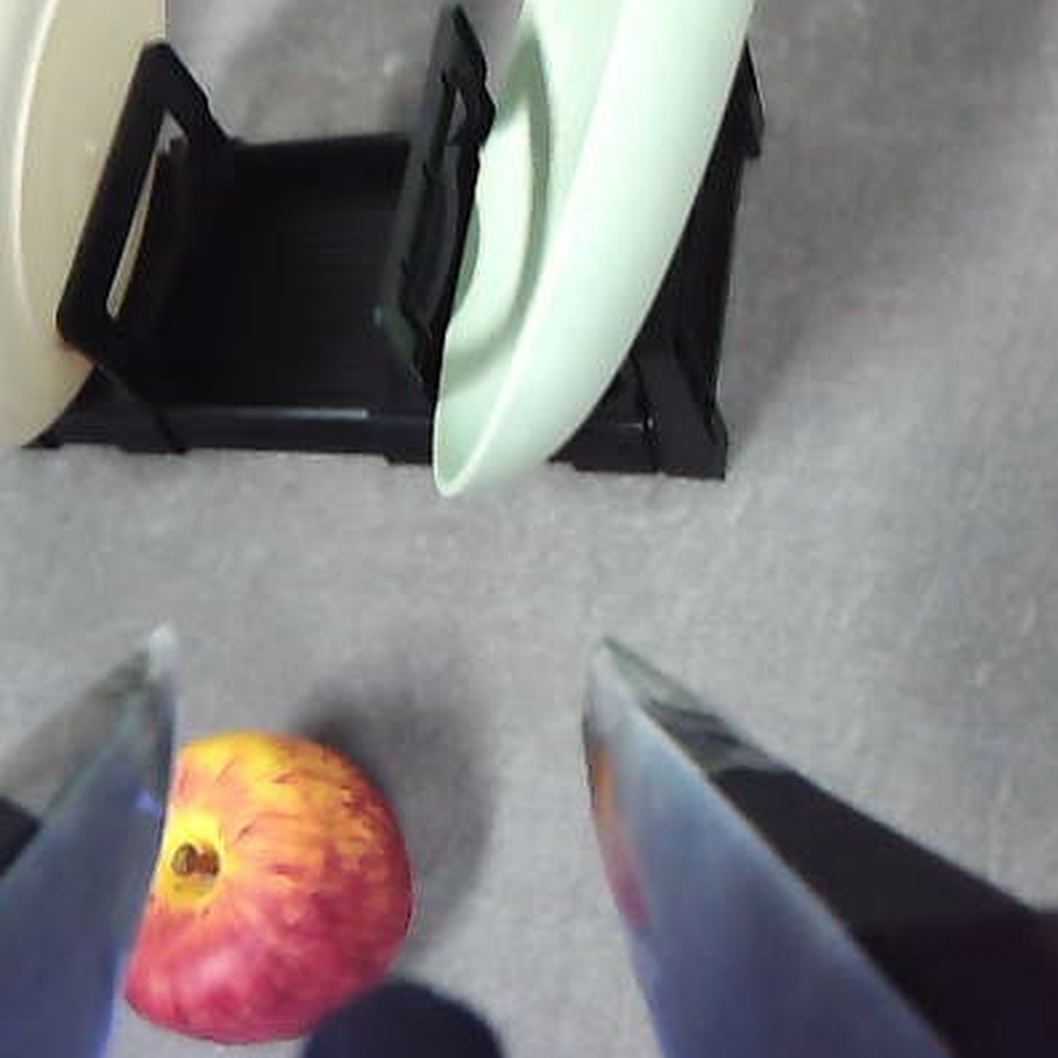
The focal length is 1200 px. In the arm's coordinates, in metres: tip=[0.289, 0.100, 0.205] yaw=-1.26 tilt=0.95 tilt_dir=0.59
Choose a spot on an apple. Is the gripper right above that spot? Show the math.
Apple: pixel (265, 883)
Where the gripper would land: (659, 929)
Error right in the image ≈ -0.076 m
Error up in the image ≈ 0.005 m
Image right, in the arm's axes = (cos(yaw), sin(yaw)) = (cos(-1.26), sin(-1.26)) = (0.306, -0.952)
Image up, in the arm's axes = (-sin(yaw), cos(yaw)) = (0.952, 0.306)
Move = error right · image right + error up · image up = -0.076 · (0.306, -0.952) + 0.005 · (0.952, 0.306) = (-0.018, 0.074) m
Target = tip + move = (0.289, 0.100) + (-0.018, 0.074) = (0.271, 0.174) m
Distance to move = √((-0.018)² + 0.074²) = 0.076 m
Lined up (within 0.02 m)? 0.076 ≥ 0.02, so no
